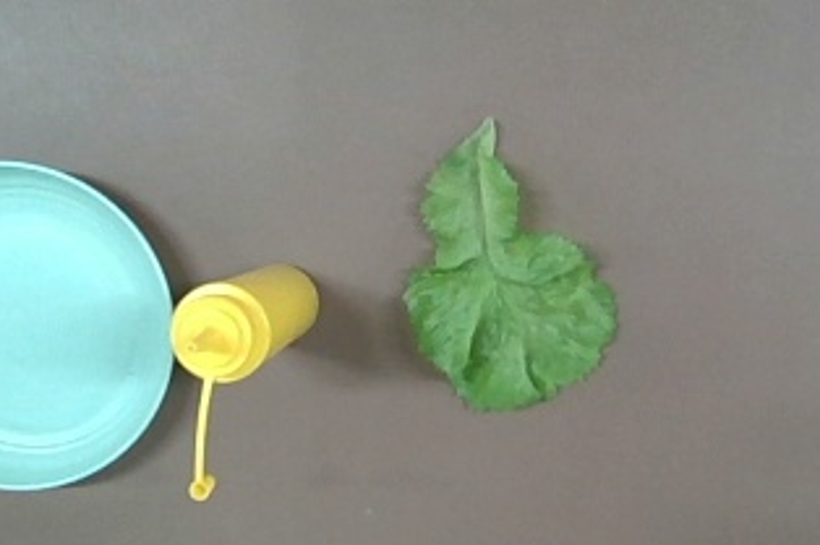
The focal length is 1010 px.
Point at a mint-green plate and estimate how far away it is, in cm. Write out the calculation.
Position in the image: (9, 309)
Endpoints: (9, 162), (9, 488)
Size in the image = 488 - 162 = 326 px
Physical size: about 19.7 cm
Distance from the camera = focal length * physical size / size in the image = 1010 * 19.7 / 326 = 61.0 cm
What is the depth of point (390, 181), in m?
0.605
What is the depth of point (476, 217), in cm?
59.3
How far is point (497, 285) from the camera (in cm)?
59.9
